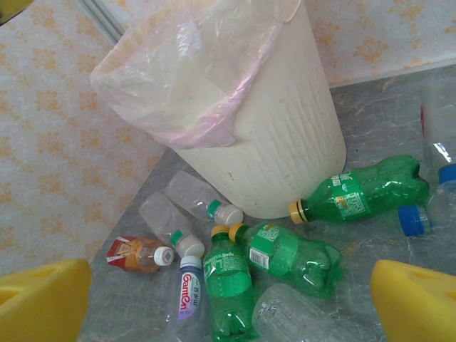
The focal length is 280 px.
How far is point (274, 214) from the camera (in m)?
0.42
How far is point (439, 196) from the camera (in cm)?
27.9
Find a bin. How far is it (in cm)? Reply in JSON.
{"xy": [285, 142], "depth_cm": 32.5}
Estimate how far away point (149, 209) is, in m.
0.52
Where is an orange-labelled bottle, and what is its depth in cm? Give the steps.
Location: (135, 255)
Edge pixels: (138, 271), (142, 238)
Size in the image = sqrt((142 - 138)**2 + (271 - 238)**2) = 33 px
Actual size ~ 5.4 cm
Distance = focal length * actual size / size in the image = 280 * 5.4 / 33 = 45.8 cm
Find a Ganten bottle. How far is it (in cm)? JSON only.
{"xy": [189, 296], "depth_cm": 36.5}
